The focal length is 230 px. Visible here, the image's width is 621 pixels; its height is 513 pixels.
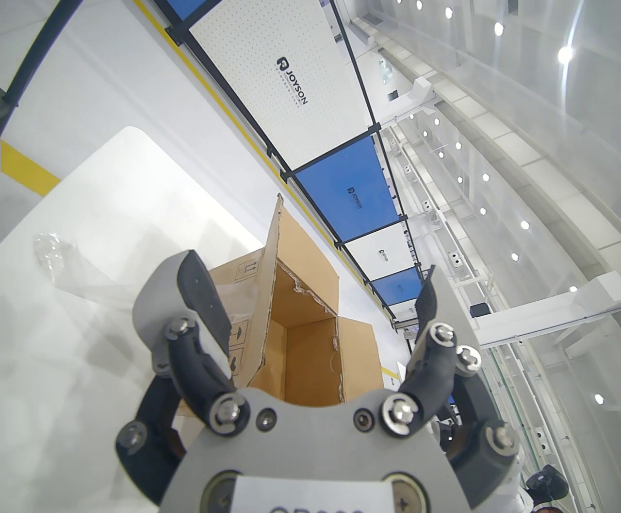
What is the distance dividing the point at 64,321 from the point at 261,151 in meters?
2.504

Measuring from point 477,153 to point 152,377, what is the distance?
764.2 centimetres

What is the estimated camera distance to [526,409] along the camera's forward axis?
5509mm

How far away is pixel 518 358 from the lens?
19.802 ft

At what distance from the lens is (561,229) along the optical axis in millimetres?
4396

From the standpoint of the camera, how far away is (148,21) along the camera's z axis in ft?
5.068

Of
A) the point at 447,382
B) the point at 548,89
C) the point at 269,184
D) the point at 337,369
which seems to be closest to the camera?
the point at 447,382

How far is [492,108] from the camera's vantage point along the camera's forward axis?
17.005 ft

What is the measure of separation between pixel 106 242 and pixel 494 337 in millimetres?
6403

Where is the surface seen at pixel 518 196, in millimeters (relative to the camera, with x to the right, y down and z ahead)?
(4667, -1378, 5088)

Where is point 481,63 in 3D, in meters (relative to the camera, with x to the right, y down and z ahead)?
(3.800, -4.444, 4.913)

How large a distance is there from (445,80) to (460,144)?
1.733 meters

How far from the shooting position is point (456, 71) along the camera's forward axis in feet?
18.623

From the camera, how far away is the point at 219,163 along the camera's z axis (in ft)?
5.772

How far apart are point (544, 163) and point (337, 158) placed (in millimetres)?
4977

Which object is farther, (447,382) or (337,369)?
(337,369)

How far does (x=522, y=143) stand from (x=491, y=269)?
3181mm

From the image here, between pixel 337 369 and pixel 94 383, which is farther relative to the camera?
pixel 337 369

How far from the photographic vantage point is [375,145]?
249.3 cm

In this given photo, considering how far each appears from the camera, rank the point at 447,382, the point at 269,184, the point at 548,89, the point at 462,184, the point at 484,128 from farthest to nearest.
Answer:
1. the point at 462,184
2. the point at 484,128
3. the point at 548,89
4. the point at 269,184
5. the point at 447,382

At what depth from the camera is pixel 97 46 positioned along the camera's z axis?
110.9 cm

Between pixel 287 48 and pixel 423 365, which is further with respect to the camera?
pixel 287 48

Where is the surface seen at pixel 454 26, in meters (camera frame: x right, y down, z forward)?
(3.319, -5.497, 5.023)
